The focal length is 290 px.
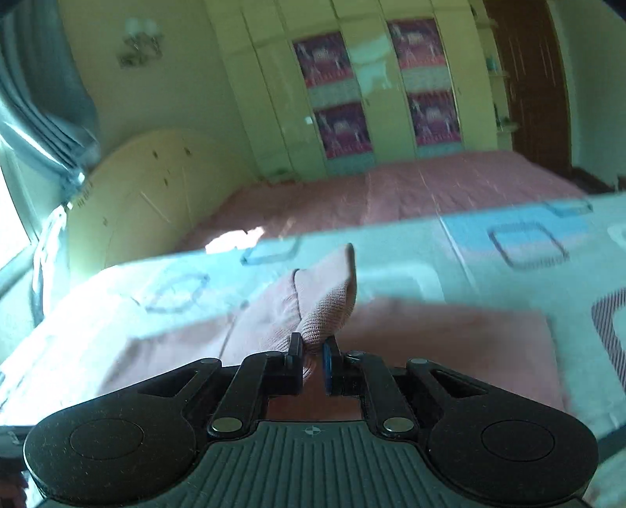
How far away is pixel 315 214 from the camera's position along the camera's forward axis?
1.43 m

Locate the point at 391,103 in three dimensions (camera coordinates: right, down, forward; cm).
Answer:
(60.8, -130.7, 197.1)

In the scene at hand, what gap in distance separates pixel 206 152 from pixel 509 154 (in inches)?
73.66

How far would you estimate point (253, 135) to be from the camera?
90.65 inches

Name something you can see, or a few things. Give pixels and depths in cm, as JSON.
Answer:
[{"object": "pink bedspread", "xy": [391, 195], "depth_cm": 123.7}]

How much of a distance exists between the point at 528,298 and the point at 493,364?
0.363ft

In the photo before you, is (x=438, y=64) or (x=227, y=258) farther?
(x=438, y=64)

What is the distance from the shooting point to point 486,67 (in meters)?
1.61

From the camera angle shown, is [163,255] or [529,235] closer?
[529,235]

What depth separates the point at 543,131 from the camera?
2.07 meters

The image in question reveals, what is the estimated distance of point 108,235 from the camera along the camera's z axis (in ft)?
3.19

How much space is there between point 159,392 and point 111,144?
4.731 ft

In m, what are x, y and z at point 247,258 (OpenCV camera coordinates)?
(-0.126, -0.022, 0.544)

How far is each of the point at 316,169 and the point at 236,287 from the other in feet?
6.98

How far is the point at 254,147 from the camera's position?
2.36 meters

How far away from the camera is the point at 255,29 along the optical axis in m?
1.72

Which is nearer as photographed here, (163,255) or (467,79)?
(163,255)

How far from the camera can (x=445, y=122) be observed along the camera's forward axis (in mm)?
1962
